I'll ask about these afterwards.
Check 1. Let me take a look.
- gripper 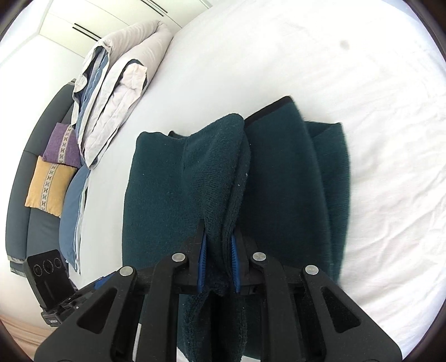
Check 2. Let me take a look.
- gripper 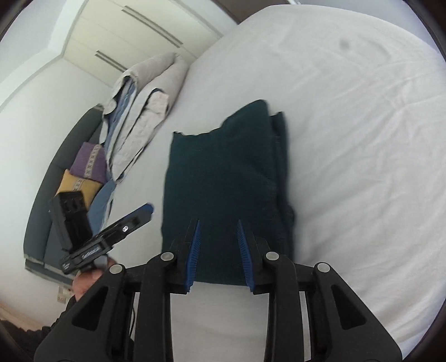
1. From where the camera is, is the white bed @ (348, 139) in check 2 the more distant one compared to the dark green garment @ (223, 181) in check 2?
no
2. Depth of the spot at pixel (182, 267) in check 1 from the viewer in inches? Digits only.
2.9
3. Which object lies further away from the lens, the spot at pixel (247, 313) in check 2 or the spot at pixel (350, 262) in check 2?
spot at pixel (247, 313) in check 2
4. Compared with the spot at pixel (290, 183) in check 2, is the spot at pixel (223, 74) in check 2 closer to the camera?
no
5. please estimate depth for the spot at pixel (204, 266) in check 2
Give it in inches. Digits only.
7.6
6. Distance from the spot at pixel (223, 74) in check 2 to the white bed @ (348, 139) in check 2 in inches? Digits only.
18.7
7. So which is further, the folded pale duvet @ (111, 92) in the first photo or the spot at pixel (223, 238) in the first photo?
folded pale duvet @ (111, 92) in the first photo
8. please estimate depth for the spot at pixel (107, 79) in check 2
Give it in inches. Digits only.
72.8
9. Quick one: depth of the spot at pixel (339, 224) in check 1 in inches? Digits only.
4.2
